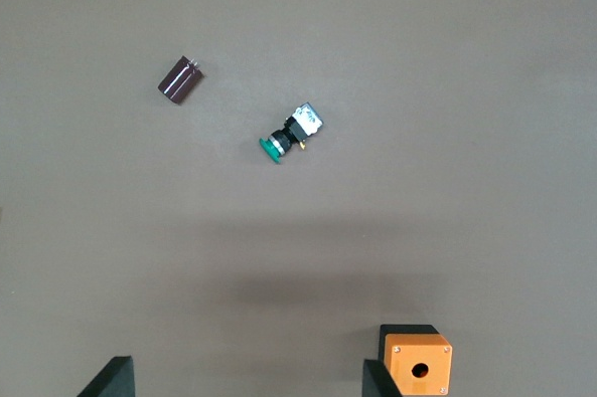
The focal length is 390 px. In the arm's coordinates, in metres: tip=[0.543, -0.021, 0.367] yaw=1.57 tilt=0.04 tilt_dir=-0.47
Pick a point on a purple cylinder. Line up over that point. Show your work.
Purple cylinder: pixel (181, 78)
Where the gripper would land: (271, 228)
Offset right in the image: about -0.105 m
Offset up in the image: about 0.191 m
Image right, in the arm's axes = (cos(yaw), sin(yaw)) = (cos(1.57), sin(1.57)) = (0.001, 1.000)
Image up, in the arm's axes = (-sin(yaw), cos(yaw)) = (-1.000, 0.001)
Move = offset right * image right + offset up * image up = -0.105 * (0.001, 1.000) + 0.191 * (-1.000, 0.001) = (-0.191, -0.105) m
Target = tip + move = (0.543, -0.021) + (-0.191, -0.105) = (0.352, -0.126) m
Distance to move = sqrt((-0.191)^2 + (-0.105)^2) = 0.218 m
Lined up before moving (within 0.02 m)? 0.218 >= 0.02, so no
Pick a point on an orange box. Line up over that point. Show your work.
Orange box: pixel (417, 357)
Where the gripper would land: (271, 228)
Offset right in the image: about 0.185 m
Offset up in the image: about -0.163 m
Image right, in the arm's axes = (cos(yaw), sin(yaw)) = (cos(1.57), sin(1.57)) = (0.001, 1.000)
Image up, in the arm's axes = (-sin(yaw), cos(yaw)) = (-1.000, 0.001)
Move = offset right * image right + offset up * image up = 0.185 * (0.001, 1.000) + (-0.163) * (-1.000, 0.001) = (0.163, 0.185) m
Target = tip + move = (0.543, -0.021) + (0.163, 0.185) = (0.706, 0.164) m
Distance to move = sqrt(0.163^2 + 0.185^2) = 0.247 m
Lined up before moving (within 0.02 m)? 0.247 >= 0.02, so no
